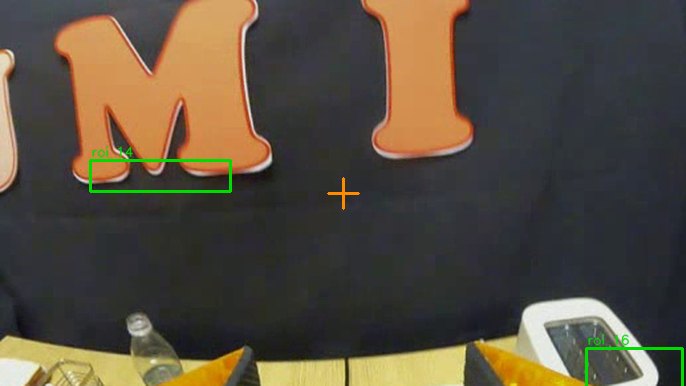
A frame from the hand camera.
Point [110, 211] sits 59.4 centimeters from the camera.
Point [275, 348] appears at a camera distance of 69.9 centimeters.
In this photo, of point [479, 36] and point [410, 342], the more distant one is point [410, 342].
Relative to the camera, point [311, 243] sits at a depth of 61.0 centimeters.
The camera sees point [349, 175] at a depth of 57.0 centimeters.
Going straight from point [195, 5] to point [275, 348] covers 63.0 centimeters.
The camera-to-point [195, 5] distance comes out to 48.6 centimeters.
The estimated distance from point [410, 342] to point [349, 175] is 35.5 centimeters.
